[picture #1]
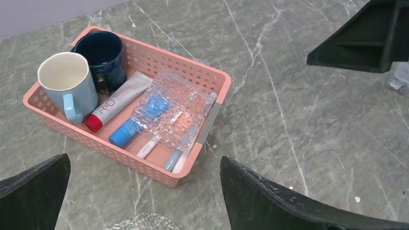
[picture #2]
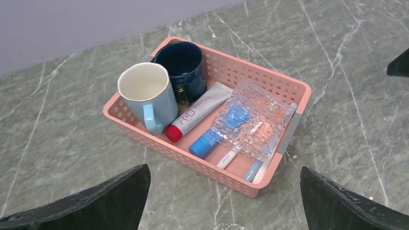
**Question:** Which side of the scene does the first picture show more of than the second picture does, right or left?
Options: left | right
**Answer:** right

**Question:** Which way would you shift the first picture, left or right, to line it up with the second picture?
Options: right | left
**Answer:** right

